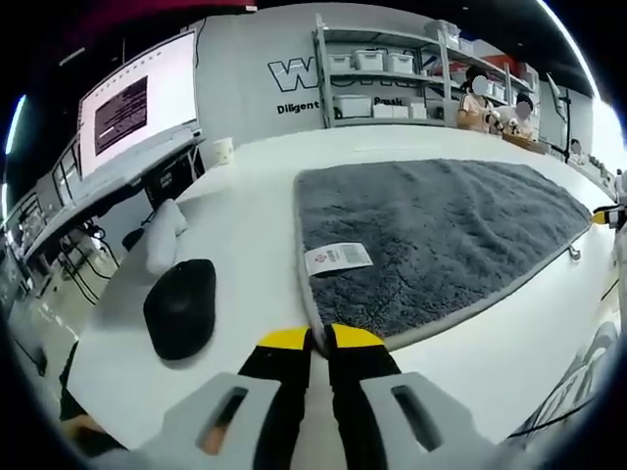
Prompt: checking depth order, point [219, 329] or point [221, 136] nearer the camera?
Response: Point [219, 329]

Prompt: What distance is there between point [398, 93] and point [221, 136]? Use inches.
Response: 98.2 inches

Prompt: What is the depth value of point [175, 365]? Use inches.
Response: 3.9 inches

Prompt: Let me know the depth of point [398, 93]. Use inches.
Response: 89.5 inches

Prompt: Say how far point [473, 305] is from point [395, 320]. Use inches.
Response: 2.5 inches

Prompt: What's the distance to point [395, 320] from the camera position? Use inches.
Response: 4.6 inches

